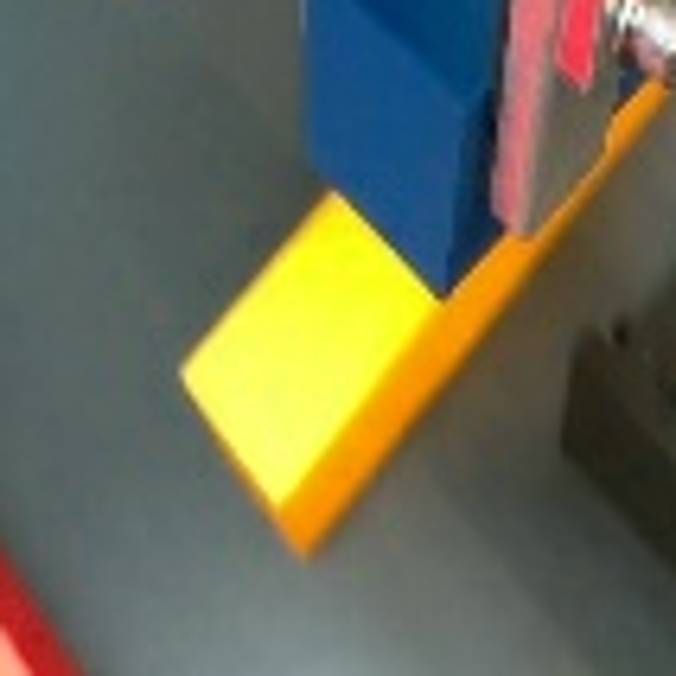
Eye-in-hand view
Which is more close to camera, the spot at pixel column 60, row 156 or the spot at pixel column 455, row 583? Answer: The spot at pixel column 455, row 583
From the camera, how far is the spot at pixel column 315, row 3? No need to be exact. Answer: About 0.15m
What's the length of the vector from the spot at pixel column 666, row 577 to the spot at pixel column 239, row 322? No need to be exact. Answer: About 0.12m
